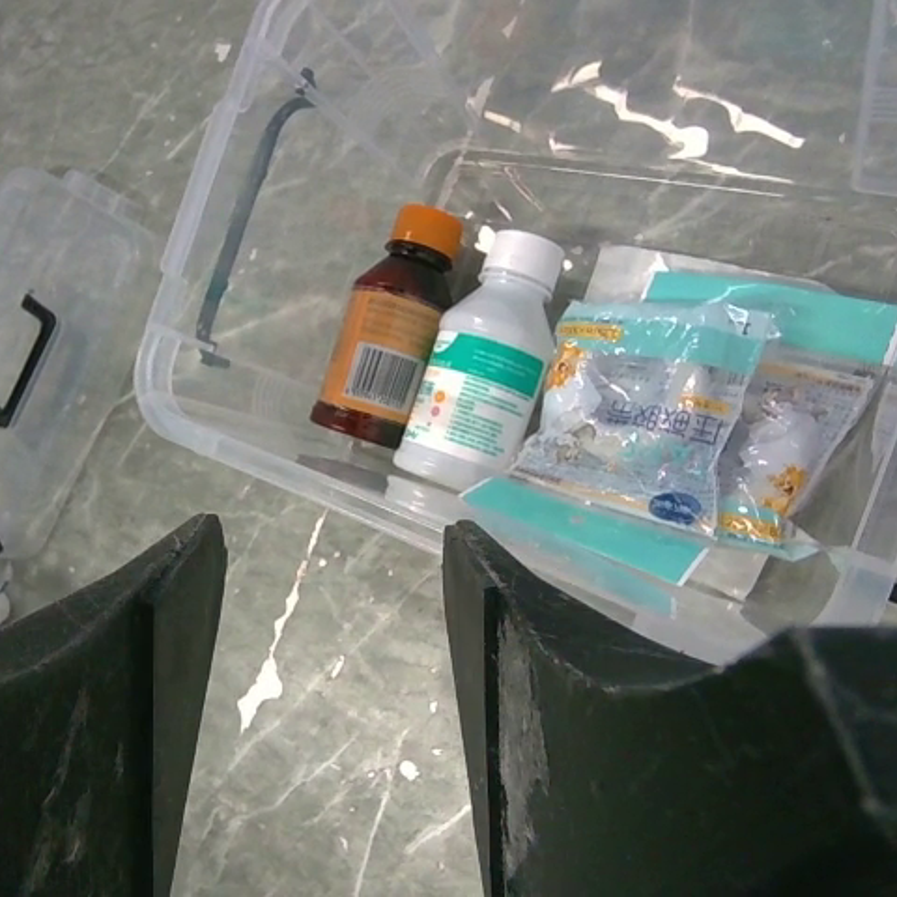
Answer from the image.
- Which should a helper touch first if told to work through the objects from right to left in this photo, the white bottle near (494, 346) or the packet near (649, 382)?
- the packet
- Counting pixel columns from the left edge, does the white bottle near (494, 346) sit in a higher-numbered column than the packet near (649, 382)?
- no
